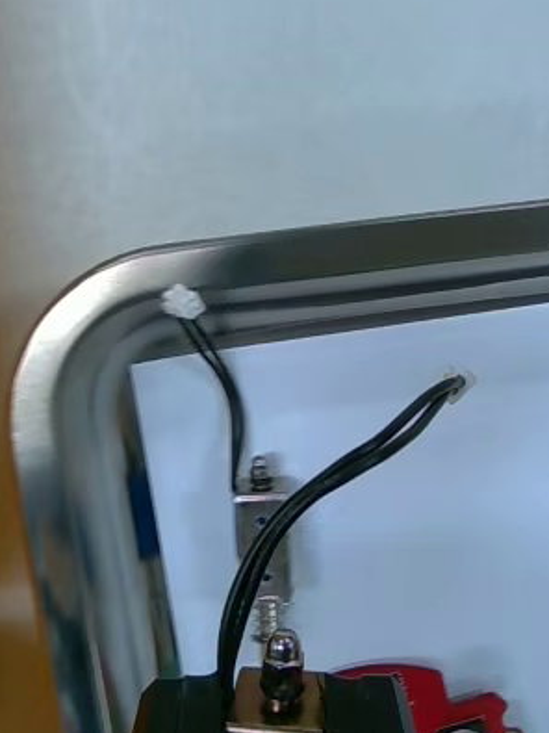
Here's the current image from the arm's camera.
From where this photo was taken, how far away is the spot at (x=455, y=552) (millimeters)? 206 mm
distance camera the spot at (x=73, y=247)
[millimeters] 186 mm
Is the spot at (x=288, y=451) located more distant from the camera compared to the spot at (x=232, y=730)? yes
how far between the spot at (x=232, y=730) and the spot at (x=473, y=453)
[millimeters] 128 mm
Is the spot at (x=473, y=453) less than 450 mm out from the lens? yes
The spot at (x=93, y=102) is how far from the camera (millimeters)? 182 mm
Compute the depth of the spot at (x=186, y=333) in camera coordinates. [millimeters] 185 mm
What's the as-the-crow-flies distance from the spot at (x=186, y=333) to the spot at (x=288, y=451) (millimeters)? 42 mm
